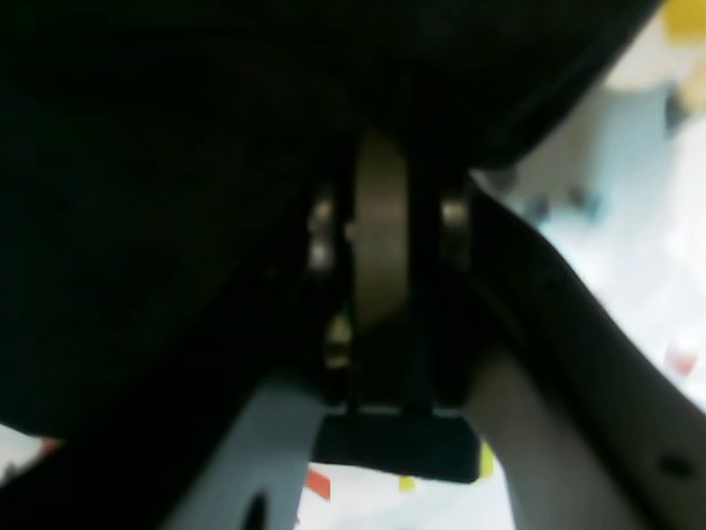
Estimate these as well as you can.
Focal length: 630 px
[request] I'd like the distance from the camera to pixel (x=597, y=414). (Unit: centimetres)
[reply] 6.1
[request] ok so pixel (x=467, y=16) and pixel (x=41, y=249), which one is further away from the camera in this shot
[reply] pixel (x=41, y=249)
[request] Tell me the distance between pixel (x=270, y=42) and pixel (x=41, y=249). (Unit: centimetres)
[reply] 8.2
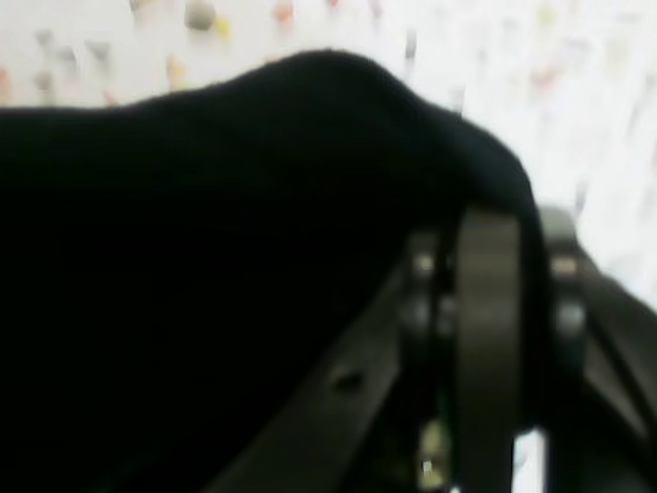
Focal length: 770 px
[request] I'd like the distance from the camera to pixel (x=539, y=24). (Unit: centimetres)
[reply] 34.6
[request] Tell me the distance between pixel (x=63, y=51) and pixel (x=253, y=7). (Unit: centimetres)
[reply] 7.4
